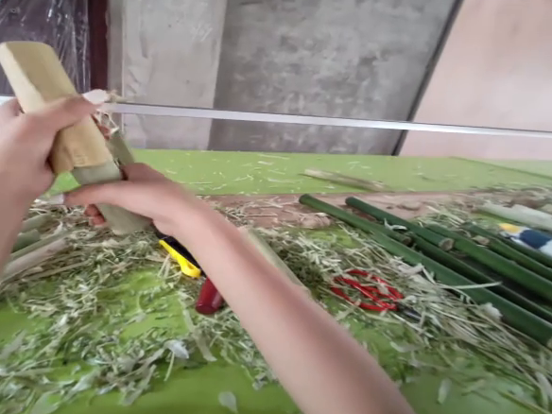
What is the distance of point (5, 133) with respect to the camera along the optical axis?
158mm

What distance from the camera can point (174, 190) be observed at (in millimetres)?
223

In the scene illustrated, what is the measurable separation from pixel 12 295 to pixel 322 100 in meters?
2.77

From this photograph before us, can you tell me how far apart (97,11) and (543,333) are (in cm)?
230.9

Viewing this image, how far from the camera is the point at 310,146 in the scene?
9.460 ft

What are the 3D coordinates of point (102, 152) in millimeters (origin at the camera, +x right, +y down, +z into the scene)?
(-133, -54, 205)

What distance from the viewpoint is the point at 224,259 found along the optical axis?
0.23m

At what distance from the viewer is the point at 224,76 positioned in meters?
1.93

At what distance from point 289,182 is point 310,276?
0.56 metres

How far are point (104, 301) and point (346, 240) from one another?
43.5 cm

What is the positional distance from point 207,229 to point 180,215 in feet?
0.08

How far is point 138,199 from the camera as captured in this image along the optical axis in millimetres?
213

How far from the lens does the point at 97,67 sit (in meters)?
1.47

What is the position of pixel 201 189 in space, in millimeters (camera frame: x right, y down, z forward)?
(-197, -61, 776)

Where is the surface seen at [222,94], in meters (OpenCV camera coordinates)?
(-0.376, -1.081, 2.037)

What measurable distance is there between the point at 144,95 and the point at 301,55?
1.42 meters

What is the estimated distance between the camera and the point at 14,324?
0.28 m

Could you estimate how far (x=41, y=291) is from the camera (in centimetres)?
32.8
